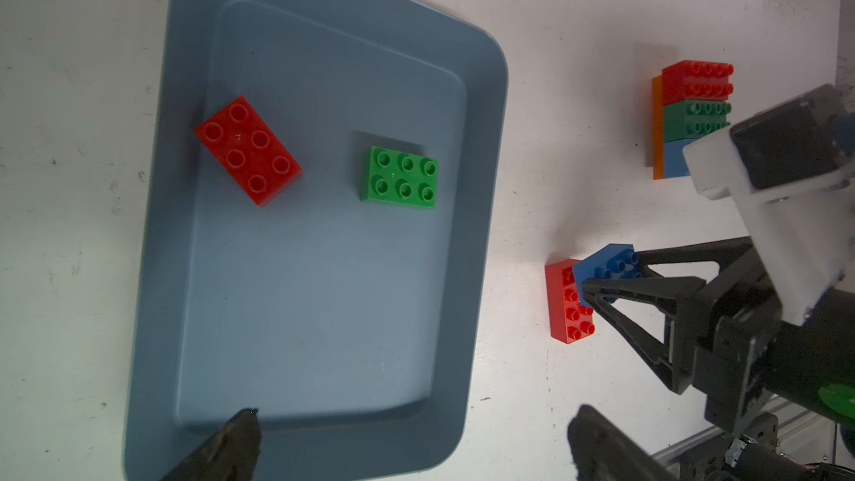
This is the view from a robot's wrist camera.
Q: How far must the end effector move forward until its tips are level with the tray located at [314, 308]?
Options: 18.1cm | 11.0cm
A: 11.0cm
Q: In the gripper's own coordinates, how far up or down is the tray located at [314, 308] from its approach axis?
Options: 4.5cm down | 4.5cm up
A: 4.5cm down
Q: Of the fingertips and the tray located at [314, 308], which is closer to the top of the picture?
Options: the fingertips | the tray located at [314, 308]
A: the tray located at [314, 308]
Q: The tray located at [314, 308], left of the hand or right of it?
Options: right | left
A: left
